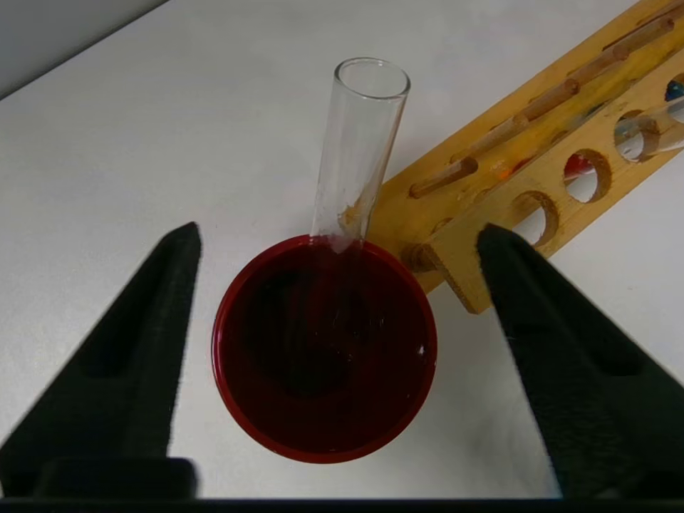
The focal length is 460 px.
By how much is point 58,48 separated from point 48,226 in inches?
3.74

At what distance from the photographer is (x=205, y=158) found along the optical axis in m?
0.248

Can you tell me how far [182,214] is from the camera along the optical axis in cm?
24.3

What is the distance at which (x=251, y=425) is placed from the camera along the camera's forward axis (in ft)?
0.518

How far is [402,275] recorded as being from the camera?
170 mm

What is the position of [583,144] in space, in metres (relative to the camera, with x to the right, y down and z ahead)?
(0.096, -0.045, 0.191)

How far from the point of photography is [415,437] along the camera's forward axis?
0.259 meters

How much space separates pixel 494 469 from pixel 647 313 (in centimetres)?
13.2

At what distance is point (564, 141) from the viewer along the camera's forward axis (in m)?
0.188

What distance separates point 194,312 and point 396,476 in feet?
0.467

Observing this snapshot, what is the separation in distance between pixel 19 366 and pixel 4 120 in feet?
0.431

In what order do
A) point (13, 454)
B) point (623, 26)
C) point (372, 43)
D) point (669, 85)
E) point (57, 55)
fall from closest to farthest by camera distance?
point (13, 454) → point (669, 85) → point (57, 55) → point (372, 43) → point (623, 26)

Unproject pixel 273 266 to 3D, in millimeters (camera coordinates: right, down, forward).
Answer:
(-26, 4, 172)

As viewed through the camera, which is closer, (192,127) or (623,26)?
(192,127)

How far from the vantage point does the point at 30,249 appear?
228mm

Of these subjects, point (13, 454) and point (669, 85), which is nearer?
point (13, 454)

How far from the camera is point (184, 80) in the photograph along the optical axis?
0.817 feet

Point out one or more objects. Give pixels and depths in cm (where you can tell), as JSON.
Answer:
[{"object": "empty tube", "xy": [359, 145], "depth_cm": 11.9}, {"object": "dark red cup", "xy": [325, 350]}]
